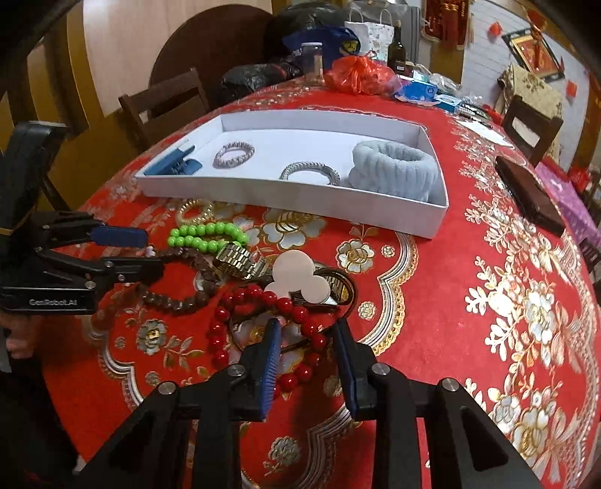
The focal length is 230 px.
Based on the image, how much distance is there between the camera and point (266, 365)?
0.270 feet

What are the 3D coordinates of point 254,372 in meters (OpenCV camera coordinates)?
(-0.018, 0.039, 0.078)

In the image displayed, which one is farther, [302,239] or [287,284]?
[302,239]

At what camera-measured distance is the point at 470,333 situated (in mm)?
118

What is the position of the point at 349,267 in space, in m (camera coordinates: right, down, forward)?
(0.033, 0.000, 0.157)

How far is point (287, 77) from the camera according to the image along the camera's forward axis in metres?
0.846

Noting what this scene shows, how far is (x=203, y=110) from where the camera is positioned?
2.538 feet

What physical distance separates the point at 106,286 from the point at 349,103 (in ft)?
1.891

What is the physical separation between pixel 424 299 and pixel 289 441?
0.118m

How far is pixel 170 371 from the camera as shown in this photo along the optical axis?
117 millimetres

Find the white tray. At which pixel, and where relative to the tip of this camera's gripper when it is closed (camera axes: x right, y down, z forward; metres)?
(292,196), offset (-0.009, -0.093, 0.050)

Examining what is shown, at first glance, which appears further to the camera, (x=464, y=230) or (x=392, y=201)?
(x=464, y=230)

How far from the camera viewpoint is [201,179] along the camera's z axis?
19.2cm

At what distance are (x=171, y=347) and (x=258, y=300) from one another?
0.069 meters

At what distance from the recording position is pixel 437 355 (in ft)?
0.373

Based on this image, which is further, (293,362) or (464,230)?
(464,230)

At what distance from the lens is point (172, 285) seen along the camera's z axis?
15.7cm

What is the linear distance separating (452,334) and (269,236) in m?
0.149
